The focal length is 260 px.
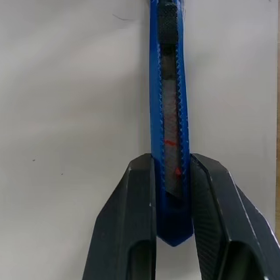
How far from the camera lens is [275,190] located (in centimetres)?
11.3

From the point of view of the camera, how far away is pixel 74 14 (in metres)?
0.111

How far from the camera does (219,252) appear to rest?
0.060 metres

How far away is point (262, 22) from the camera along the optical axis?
0.126m

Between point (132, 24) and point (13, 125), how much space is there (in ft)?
0.214

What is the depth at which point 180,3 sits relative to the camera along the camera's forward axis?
11.0 centimetres

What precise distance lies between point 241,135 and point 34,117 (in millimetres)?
89

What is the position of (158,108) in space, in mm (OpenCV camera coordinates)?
(7, -12, 94)

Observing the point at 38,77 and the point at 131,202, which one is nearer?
the point at 131,202

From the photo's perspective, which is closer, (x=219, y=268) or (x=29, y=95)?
(x=219, y=268)

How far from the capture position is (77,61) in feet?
0.357

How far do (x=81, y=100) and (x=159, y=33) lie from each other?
0.041 meters

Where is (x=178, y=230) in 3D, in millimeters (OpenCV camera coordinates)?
(13, 31, 87)

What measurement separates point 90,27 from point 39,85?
1.30 inches

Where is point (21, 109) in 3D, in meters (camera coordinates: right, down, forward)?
(-0.047, -0.012, 0.104)

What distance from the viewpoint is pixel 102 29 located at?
0.112m

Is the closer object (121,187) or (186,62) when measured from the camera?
(121,187)

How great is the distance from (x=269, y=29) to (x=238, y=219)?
108 mm

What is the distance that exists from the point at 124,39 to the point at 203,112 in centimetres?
4.7

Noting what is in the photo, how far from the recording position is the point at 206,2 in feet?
0.407

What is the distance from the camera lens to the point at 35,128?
0.104 m
